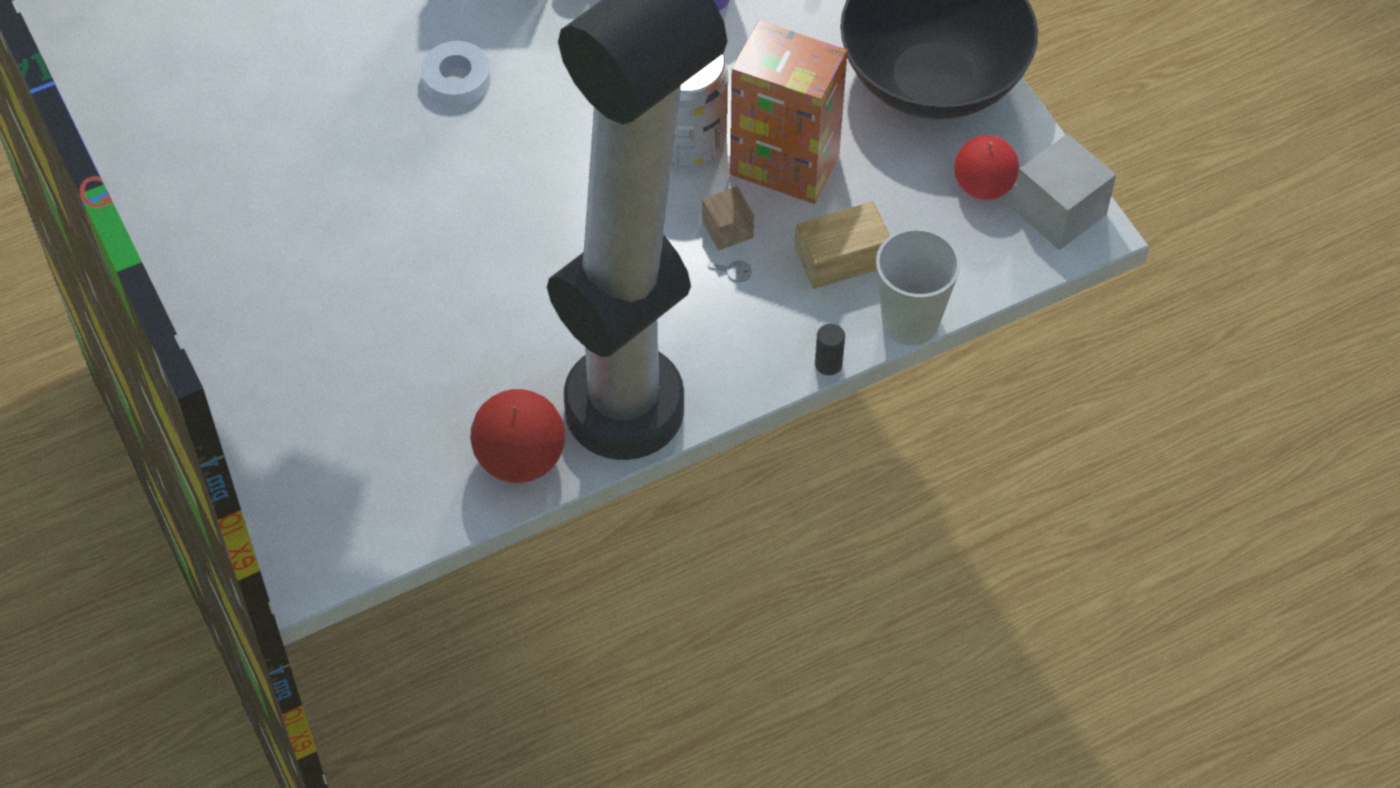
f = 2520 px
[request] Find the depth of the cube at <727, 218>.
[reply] approximately 2.35 m
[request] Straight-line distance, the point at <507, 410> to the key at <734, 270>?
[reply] approximately 0.29 m
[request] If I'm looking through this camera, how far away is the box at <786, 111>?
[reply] approximately 2.31 m
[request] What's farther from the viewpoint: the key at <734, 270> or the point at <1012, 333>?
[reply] the point at <1012, 333>
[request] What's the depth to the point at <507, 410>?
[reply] approximately 2.20 m
